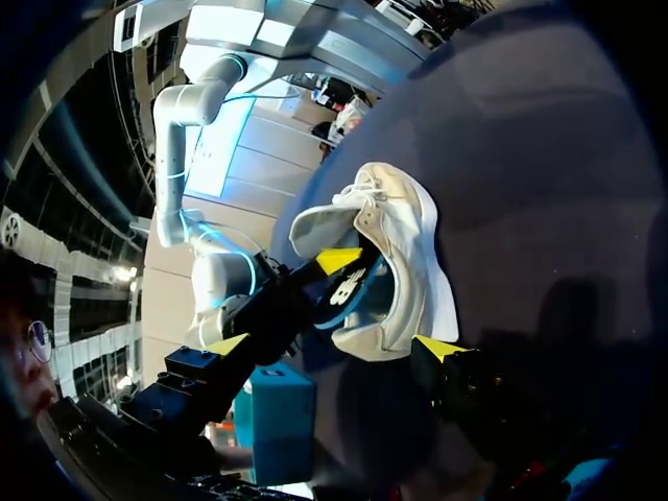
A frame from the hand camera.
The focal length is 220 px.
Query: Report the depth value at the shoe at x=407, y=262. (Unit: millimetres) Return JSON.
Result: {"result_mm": 193}
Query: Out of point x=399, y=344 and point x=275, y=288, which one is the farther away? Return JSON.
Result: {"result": "point x=275, y=288"}
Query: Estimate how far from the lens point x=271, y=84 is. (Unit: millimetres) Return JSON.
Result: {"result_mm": 2180}
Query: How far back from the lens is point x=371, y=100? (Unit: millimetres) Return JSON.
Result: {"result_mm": 2024}
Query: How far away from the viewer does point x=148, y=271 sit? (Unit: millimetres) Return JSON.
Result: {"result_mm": 1690}
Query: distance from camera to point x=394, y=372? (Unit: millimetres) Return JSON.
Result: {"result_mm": 256}
